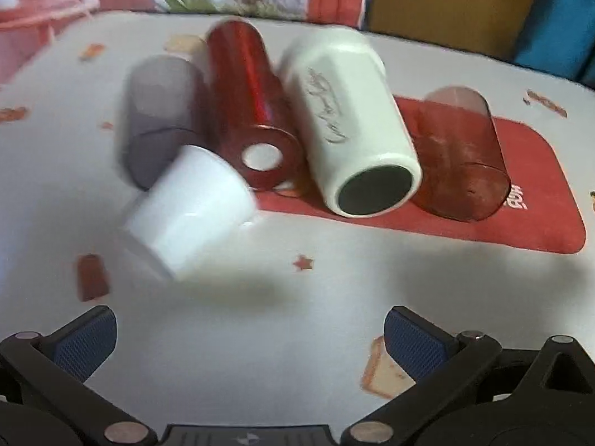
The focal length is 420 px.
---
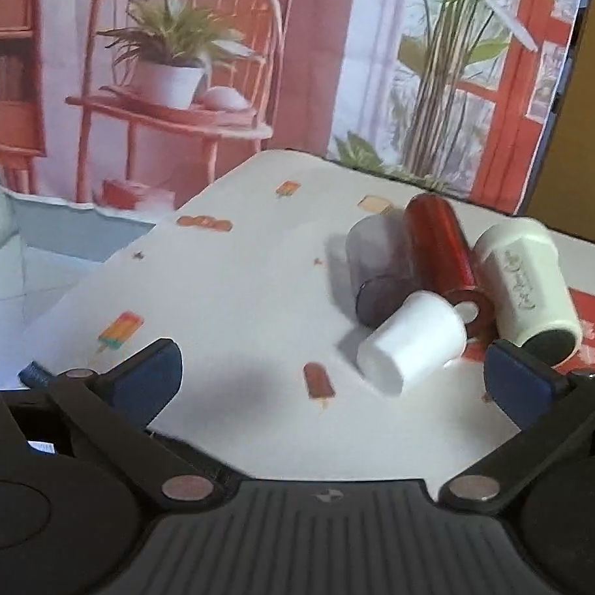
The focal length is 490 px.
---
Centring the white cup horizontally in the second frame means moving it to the left.
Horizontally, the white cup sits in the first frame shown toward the left.
